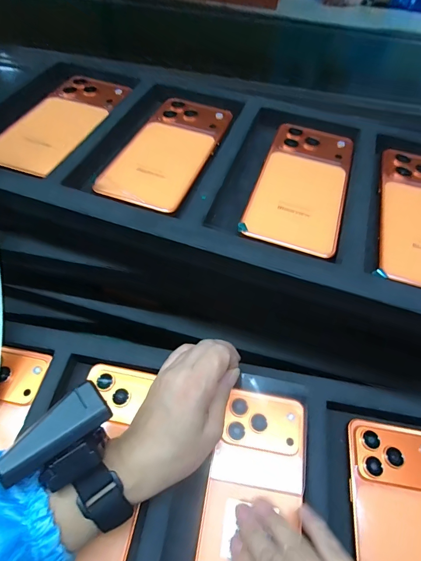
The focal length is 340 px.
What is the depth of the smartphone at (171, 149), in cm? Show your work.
Opposite edges: (92, 190), (230, 112)
Physical size across the line of sight ≈ 14.6 cm
Apparent size = √((230 - 92)² + (190 - 112)²) = 159 px
Distance = focal length × physical size / apparent size = 340 × 14.6 / 159 = 31.2 cm
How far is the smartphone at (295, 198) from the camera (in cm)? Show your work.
Opposite edges: (314, 129), (284, 247)
Physical size across the line of sight ≈ 10.7 cm
Apparent size = √((314 - 284)² + (247 - 129)²) = 122 px
Distance = focal length × physical size / apparent size = 340 × 10.7 / 122 = 29.8 cm
